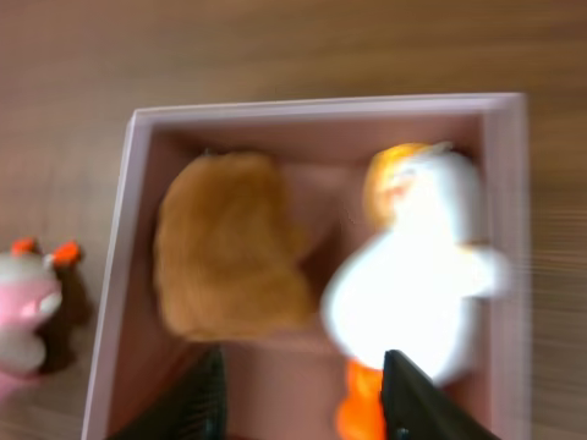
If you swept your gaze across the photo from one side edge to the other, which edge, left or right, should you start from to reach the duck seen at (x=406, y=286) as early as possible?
Right

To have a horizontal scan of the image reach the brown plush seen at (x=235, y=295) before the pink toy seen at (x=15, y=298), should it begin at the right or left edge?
Right

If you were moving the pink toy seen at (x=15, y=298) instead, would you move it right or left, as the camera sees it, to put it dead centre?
Right

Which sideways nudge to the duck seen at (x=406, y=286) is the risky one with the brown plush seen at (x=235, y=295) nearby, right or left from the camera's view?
Left

